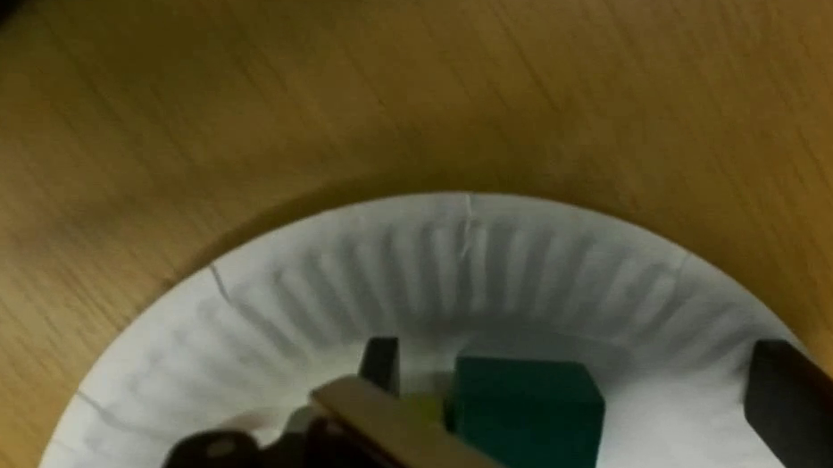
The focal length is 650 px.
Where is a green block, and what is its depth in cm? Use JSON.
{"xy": [527, 405], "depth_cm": 15.0}
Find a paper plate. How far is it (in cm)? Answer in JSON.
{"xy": [471, 273], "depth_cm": 16.2}
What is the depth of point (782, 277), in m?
0.169
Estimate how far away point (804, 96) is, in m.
0.157
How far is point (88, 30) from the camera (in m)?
0.152
